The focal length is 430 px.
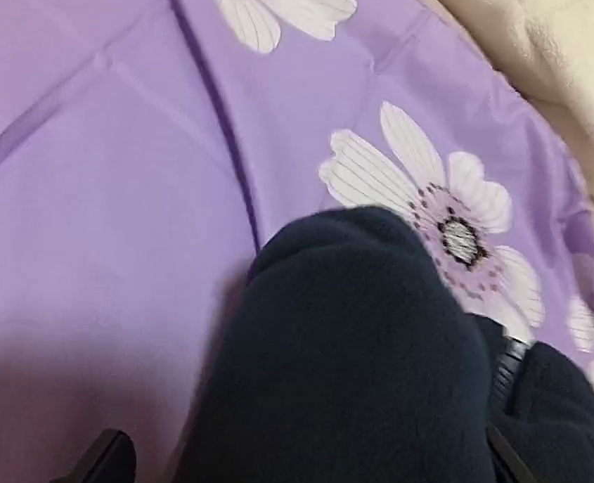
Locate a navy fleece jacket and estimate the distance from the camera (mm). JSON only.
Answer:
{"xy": [345, 420], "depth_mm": 91}

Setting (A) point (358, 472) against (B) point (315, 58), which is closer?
(A) point (358, 472)

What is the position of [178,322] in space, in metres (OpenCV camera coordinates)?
(-0.042, 0.028, 0.149)

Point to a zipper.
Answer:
(510,360)

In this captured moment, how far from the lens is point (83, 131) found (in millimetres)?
166

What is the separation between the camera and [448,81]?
34.1 centimetres

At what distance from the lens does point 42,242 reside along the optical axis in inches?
5.26

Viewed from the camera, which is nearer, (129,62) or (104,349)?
(104,349)

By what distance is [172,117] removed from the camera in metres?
0.198

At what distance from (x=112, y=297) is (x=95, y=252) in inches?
0.72

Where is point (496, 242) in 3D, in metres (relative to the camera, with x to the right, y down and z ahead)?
(0.148, -0.004, 0.298)

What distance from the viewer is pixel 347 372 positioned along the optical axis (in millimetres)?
100

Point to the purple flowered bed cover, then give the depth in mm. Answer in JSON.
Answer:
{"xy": [22, 152], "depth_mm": 144}

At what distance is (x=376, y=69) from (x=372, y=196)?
142 mm

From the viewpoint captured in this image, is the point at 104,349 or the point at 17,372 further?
the point at 104,349

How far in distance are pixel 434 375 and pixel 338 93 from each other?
23.4cm

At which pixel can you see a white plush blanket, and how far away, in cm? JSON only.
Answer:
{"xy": [528, 12], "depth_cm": 34.0}

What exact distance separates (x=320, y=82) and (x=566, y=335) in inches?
10.28

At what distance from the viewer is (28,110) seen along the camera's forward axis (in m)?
0.152

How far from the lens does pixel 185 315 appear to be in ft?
0.498

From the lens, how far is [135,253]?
0.501 feet
